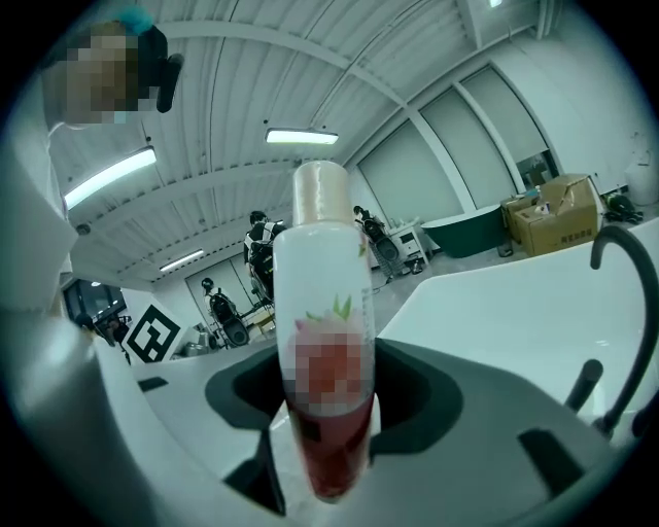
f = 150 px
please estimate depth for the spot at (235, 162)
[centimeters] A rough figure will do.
203 cm from the camera.
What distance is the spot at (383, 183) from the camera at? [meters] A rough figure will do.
Roughly 3.34 m from the viewpoint.
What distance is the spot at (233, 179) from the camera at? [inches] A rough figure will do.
I'd estimate 84 in.
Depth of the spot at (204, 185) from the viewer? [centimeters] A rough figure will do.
I'd estimate 187 cm.
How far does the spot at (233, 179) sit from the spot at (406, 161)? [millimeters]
The distance is about 3326 mm.
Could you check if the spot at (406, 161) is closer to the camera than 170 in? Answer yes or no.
Yes.
